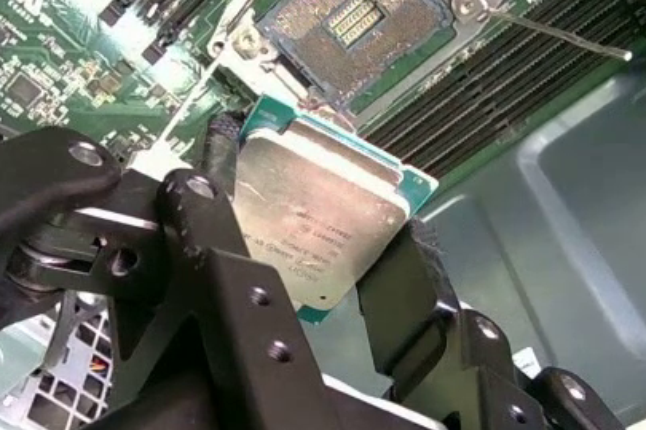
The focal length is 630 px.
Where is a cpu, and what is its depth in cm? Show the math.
Location: (319, 211)
Endpoints: (239, 137), (377, 255)
Span in the image = sqrt((377 - 239)^2 + (255 - 137)^2) = 182 px
Physical span ≈ 4.4 cm
Depth = focal length * physical span / span in the image = 630 * 4.4 / 182 = 15.2 cm
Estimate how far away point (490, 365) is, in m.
0.114
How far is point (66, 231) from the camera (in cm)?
10.6
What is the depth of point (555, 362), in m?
0.198
